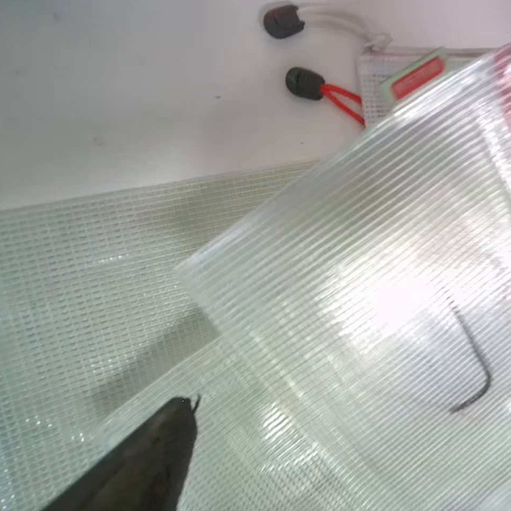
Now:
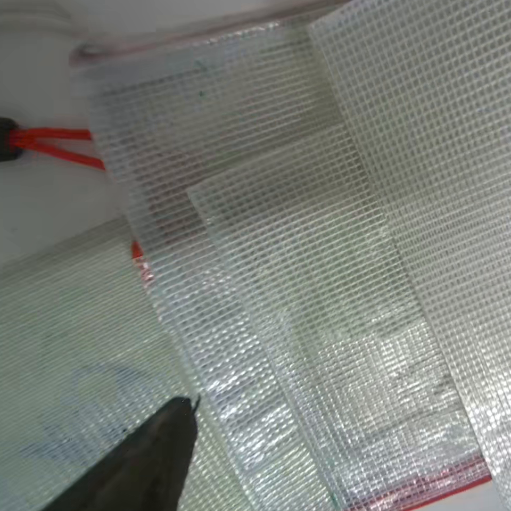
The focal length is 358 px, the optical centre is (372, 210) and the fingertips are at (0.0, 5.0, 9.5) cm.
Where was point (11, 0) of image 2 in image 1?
[340, 10]
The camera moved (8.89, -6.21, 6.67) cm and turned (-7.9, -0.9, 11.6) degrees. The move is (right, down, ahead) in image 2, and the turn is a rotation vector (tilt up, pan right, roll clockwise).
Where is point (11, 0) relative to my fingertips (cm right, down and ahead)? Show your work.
In image 1: (340, 10)
Lens distortion: small
Corrected for the turn = (340, 10) rotated by (7.9, 0.9, -11.6) degrees = (295, -48)
Shift in x = 295 − 11 = 284 px
Pixels from centre = 295 − 372 = -77 px
Depth = (focal length × move right − pixels from centre × move ahead) / shift = (358 × 8.89 − (-77) × 6.67) / 284 = (3182.62 − (-513.59)) / 284 = 3696.21 / 284 = 13.0 cm
Right of the camera ≈ -13.2 cm
Down from the camera ≈ -7.2 cm
Offset = (right, down, depth) − fingertips = (-13.2, -7.2, 13.0) − (0.0, 5.0, 9.5) = (-13.2, -12.2, 3.5) cm
Between the fingers? no
